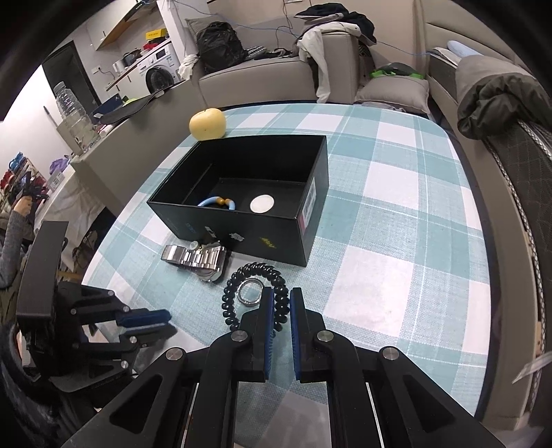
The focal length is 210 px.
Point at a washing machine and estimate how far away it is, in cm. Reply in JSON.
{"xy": [164, 75], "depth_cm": 135.7}
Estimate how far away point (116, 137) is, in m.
0.319
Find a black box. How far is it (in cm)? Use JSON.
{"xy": [282, 167], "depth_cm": 25.3}
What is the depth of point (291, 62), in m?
0.944
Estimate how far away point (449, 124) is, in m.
0.776
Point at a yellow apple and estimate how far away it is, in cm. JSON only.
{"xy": [207, 125], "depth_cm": 34.3}
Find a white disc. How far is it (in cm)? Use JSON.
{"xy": [263, 203], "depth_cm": 25.4}
